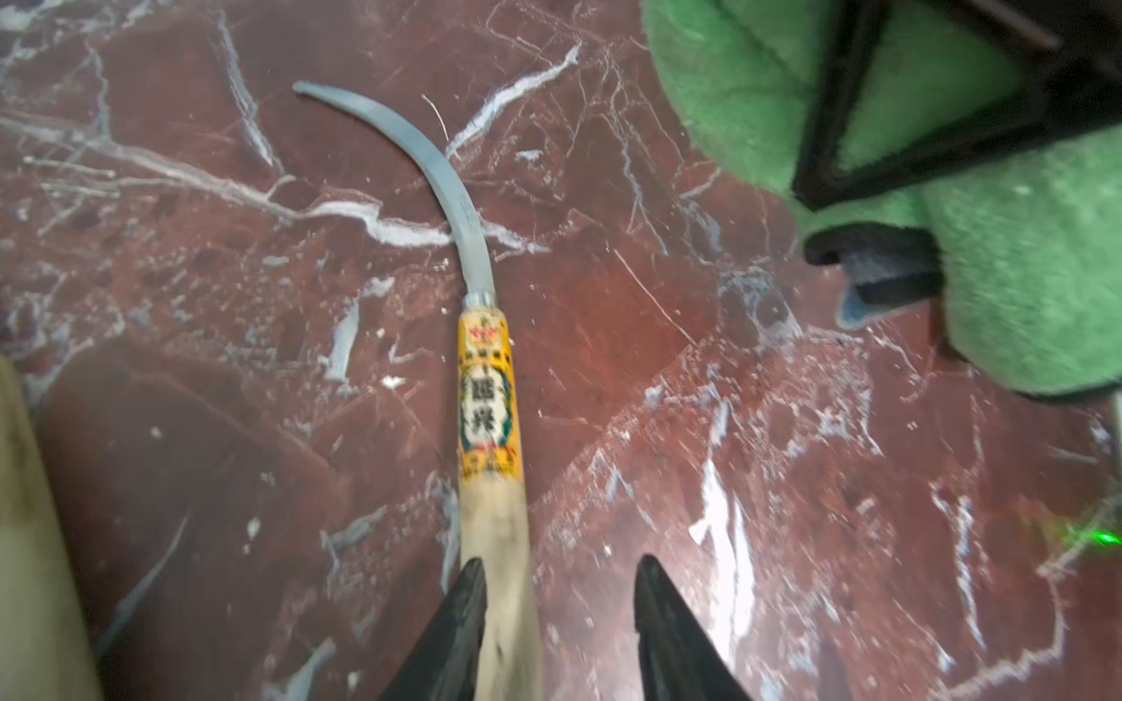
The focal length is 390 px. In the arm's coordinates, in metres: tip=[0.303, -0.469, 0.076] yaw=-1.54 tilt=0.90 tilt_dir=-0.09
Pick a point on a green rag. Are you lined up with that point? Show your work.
Green rag: at (1018, 217)
Going straight down, the gripper lands at: (537, 560)
Offset right in the picture ≈ 0.101 m
Offset up in the picture ≈ 0.071 m
Picture right, in the arm's axes = (cos(yaw), sin(yaw)) = (cos(-1.54), sin(-1.54)) = (0.031, -1.000)
Picture up, in the arm's axes = (-sin(yaw), cos(yaw)) = (1.000, 0.031)
Move = offset right * picture right + offset up * picture up = 0.101 * (0.031, -1.000) + 0.071 * (1.000, 0.031) = (0.074, -0.099) m
New position = tip + move = (0.303, -0.469) + (0.074, -0.099) = (0.377, -0.568) m
Distance to move = sqrt(0.074^2 + (-0.099)^2) = 0.124 m
Lined up (within 0.02 m)? 0.124 >= 0.02, so no
